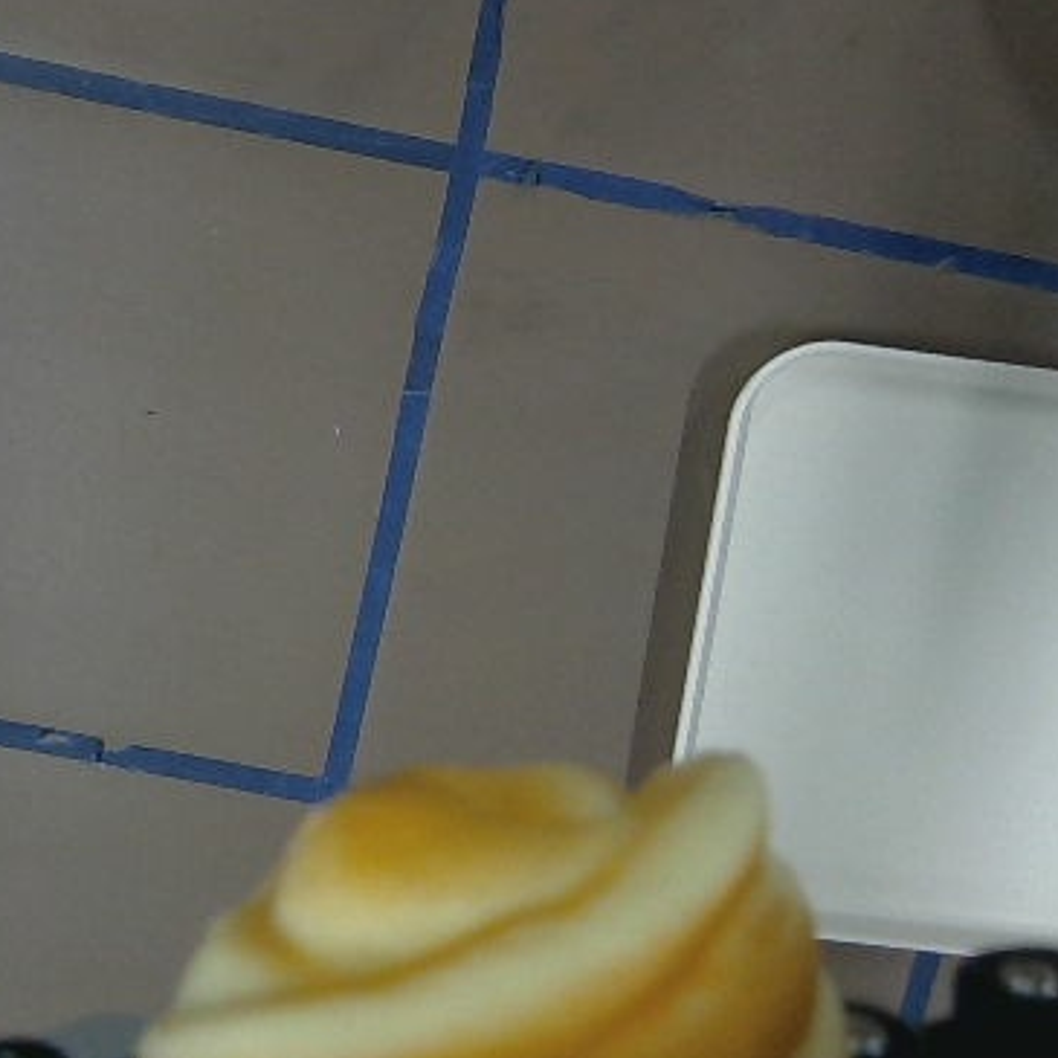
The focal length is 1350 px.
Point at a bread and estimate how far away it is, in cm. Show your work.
Position in the image: (523, 943)
Opposite edges: (204, 940), (813, 940)
Span in the image = 813 - 204 = 609 px
True span ~ 5.8 cm
Distance from the camera = focal length * true span / span in the image = 1350 * 5.8 / 609 = 12.9 cm
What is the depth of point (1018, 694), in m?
0.499
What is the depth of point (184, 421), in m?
0.486
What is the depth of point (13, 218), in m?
0.475
